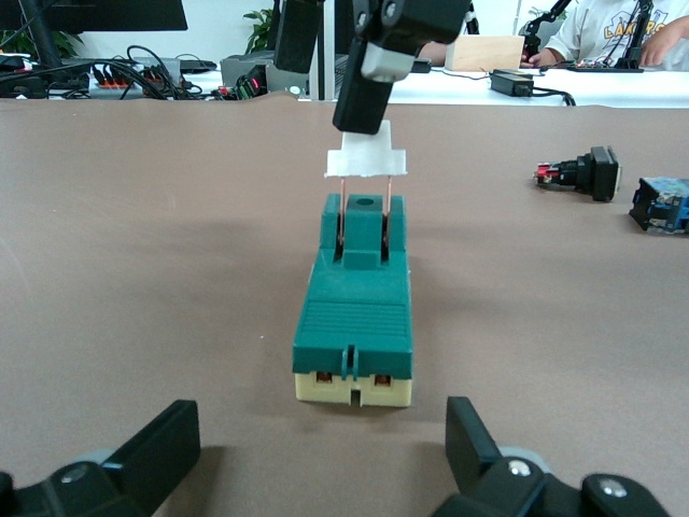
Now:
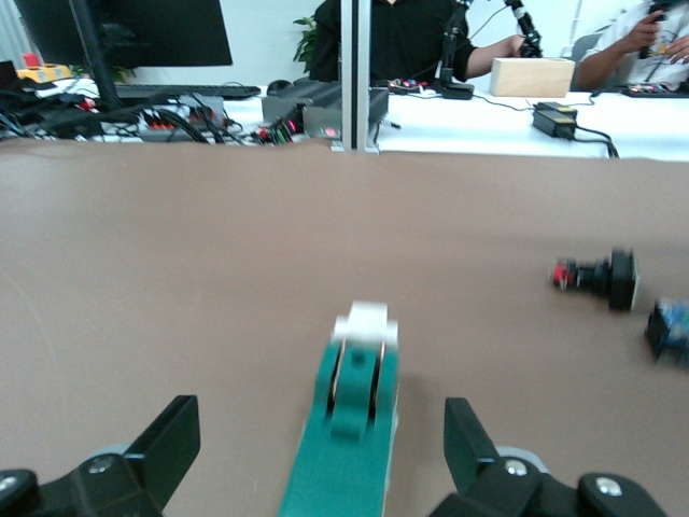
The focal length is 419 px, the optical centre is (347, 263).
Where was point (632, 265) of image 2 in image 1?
[613, 154]
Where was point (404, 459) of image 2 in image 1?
[418, 306]
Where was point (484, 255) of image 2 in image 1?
[466, 167]
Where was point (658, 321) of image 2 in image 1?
[645, 189]
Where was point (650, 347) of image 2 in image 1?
[637, 222]
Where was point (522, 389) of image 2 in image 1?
[525, 253]
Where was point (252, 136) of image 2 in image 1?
[213, 94]
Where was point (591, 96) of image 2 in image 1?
[541, 71]
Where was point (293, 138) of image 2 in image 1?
[256, 96]
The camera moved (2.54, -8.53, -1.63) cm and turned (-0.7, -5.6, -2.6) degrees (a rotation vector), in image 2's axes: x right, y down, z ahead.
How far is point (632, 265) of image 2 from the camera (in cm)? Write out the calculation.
Match in image 1: (613, 154)
Lens distortion: small
Without the rotation = (613, 154) rotated by (0.7, 5.6, 2.6) degrees = (681, 155)
Parallax in y = 155 - 265 = -110 px
Pixels from centre = 155 - 263 = -108 px
Depth = (focal length × move down - pixels from centre × move ahead) / parallax = (419 × (-8.53) - (-108) × (-1.63)) / (-110) = (-3574.07 - 176.04) / (-110) = -3750.11 / (-110) = 34.1 cm
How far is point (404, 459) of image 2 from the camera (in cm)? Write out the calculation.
Match in image 1: (418, 306)
Lens distortion: small
Without the rotation = (418, 306) rotated by (0.7, 5.6, 2.6) degrees = (459, 306)
Parallax in y = 306 - 459 = -153 px
Pixels from centre = 306 - 263 = 43 px
Depth = (focal length × move down - pixels from centre × move ahead) / parallax = (419 × (-8.53) - 43 × (-1.63)) / (-153) = (-3574.07 - (-70.09)) / (-153) = -3503.98 / (-153) = 22.9 cm
